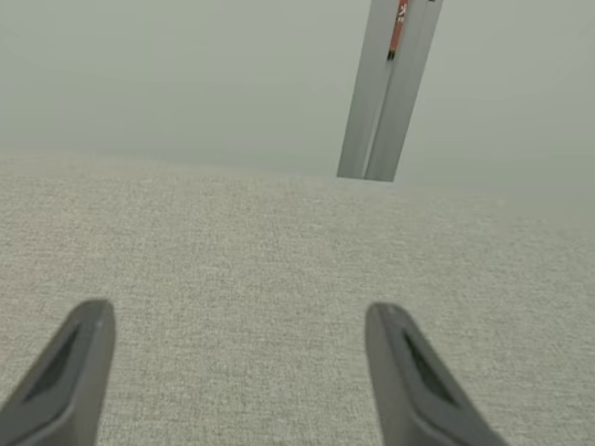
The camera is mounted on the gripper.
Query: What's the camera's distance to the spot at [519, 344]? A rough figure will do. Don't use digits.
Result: Thirty-two centimetres.
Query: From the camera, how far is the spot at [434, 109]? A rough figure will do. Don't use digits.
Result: Eighty centimetres.
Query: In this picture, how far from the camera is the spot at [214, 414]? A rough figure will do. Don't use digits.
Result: Twenty-four centimetres.
